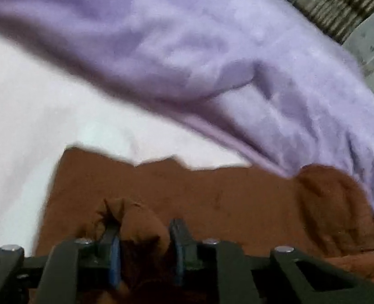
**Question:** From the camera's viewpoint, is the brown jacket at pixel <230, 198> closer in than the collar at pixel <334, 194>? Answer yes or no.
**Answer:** yes

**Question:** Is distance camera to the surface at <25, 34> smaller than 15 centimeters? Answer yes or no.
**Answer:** no

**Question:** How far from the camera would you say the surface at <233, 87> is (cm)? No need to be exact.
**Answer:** 36 centimeters

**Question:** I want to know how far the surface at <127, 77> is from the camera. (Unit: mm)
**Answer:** 296 millimeters

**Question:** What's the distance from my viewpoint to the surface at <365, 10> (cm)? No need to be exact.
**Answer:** 212 centimeters

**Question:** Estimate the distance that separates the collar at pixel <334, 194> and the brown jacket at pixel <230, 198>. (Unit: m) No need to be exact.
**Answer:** 0.13 meters

